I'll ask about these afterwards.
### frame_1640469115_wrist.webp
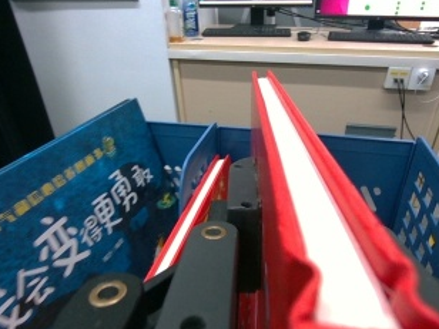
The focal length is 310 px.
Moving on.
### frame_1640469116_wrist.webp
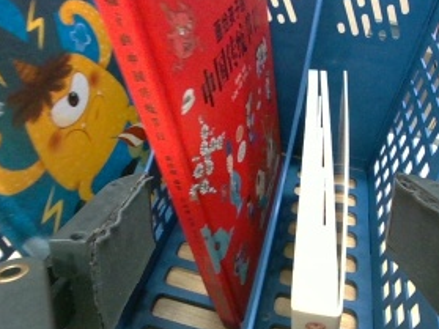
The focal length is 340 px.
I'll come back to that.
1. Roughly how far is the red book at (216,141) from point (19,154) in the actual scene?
About 9.9 cm.
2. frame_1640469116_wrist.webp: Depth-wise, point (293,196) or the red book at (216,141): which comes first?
The red book at (216,141).
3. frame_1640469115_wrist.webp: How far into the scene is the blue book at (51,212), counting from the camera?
About 19.9 cm.
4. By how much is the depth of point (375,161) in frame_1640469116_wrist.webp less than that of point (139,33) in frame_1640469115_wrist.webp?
106.6 cm.
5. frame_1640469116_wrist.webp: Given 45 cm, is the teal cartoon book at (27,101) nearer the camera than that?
Yes.
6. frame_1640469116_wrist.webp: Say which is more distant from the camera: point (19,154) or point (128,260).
Point (19,154).
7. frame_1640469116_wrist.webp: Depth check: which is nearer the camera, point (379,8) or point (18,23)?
Point (18,23).
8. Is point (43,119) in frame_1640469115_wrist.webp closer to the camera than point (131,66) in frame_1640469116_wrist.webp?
No.
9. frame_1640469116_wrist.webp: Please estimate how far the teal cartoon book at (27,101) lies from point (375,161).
About 28.2 cm.
